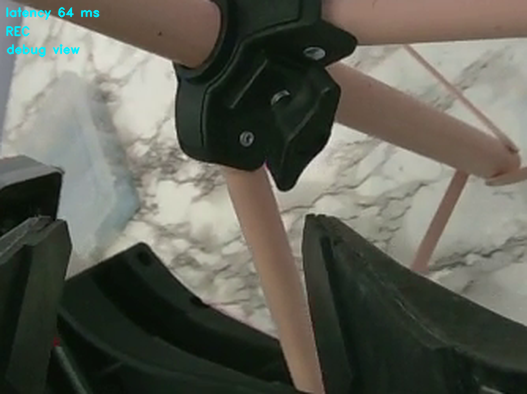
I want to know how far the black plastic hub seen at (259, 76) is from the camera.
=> about 16.0 cm
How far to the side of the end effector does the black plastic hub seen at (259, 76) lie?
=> 2.0 cm right
